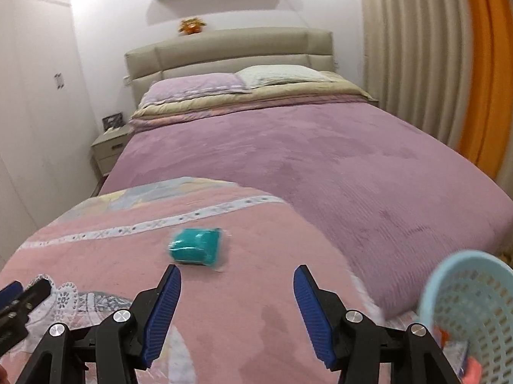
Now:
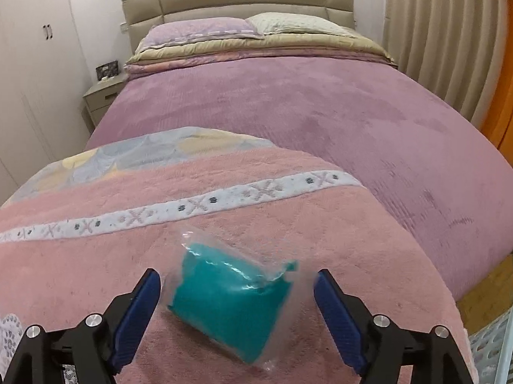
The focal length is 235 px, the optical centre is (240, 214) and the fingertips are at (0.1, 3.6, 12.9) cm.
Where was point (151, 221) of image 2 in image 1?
[165, 225]
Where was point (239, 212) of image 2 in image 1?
[210, 219]
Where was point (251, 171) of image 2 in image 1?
[217, 199]
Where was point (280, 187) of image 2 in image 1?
[231, 206]
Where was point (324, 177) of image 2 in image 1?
[257, 199]
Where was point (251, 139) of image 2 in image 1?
[221, 182]
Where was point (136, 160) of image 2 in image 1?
[154, 197]
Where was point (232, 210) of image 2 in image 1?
[206, 218]
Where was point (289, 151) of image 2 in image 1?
[241, 187]
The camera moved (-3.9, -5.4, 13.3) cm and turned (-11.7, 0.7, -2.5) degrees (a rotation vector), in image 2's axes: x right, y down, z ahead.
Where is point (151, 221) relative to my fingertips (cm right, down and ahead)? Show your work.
In image 1: (165, 225)
Lens distortion: small
With the camera's turn undone = (165, 225) rotated by (11.7, -0.7, 2.5) degrees = (161, 173)
Disparity in y = 173 - 221 = -48 px
Pixels from centre = 173 - 214 = -41 px
Depth = (focal length × move down - pixels from centre × move ahead) / disparity = (235 × (-5.4) - (-41) × 13.3) / (-48) = (-1269 - (-545.3)) / (-48) = -723.7 / (-48) = 15.1 cm
Right of the camera ≈ -6.0 cm
Down from the camera ≈ 0.5 cm
Offset = (right, down, depth) - fingertips = (-6.0, 0.5, 15.1) - (0.1, 3.6, 12.9) = (-6.1, -3.1, 2.2) cm
Between the fingers? no
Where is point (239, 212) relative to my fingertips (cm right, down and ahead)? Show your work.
In image 1: (210, 219)
Lens distortion: small
With the camera's turn undone = (210, 219) rotated by (11.7, -0.7, 2.5) degrees = (207, 169)
Disparity in y = 169 - 212 = -43 px
Pixels from centre = 169 - 214 = -45 px
Depth = (focal length × move down - pixels from centre × move ahead) / disparity = (235 × (-5.4) - (-45) × 13.3) / (-43) = (-1269 - (-598.5)) / (-43) = -670.5 / (-43) = 15.6 cm
Right of the camera = (x - centre x) × depth / focal length = (239 - 240) × 15.6 / 235 = -0.1 cm
Down from the camera = (y - centre y) × depth / focal length = (212 - 214) × 15.6 / 235 = -0.1 cm
Offset = (right, down, depth) - fingertips = (-0.1, -0.1, 15.6) - (0.1, 3.6, 12.9) = (-0.2, -3.7, 2.7) cm
Between the fingers? no
